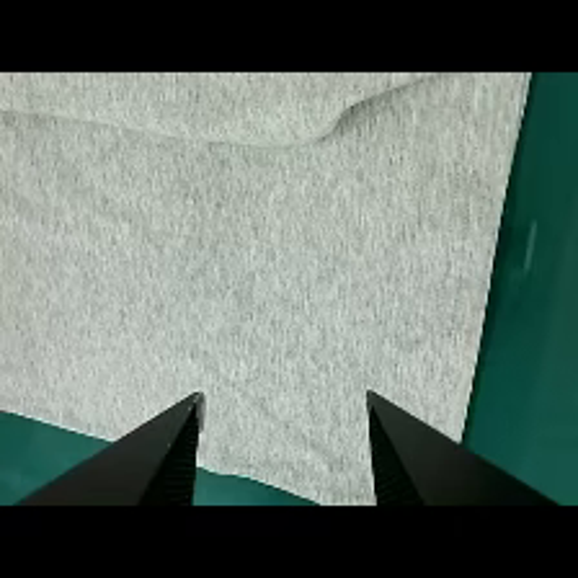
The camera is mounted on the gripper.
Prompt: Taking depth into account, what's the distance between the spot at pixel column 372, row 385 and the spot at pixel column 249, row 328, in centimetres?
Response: 7.0 cm

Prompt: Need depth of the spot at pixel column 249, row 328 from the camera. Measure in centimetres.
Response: 31.3 cm

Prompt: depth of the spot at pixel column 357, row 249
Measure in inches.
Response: 11.1 in

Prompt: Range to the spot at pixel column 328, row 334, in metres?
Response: 0.300 m

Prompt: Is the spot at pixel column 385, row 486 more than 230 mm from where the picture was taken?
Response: no

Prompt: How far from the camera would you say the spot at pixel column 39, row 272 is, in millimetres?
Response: 340 mm

